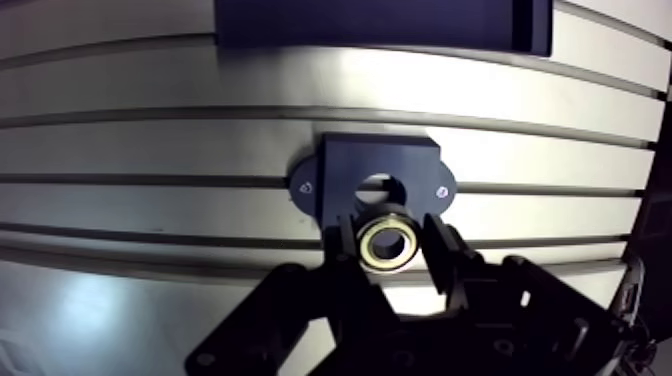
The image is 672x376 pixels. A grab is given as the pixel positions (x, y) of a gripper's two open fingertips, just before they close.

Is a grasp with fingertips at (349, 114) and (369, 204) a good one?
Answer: Yes

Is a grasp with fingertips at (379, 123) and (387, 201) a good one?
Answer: Yes

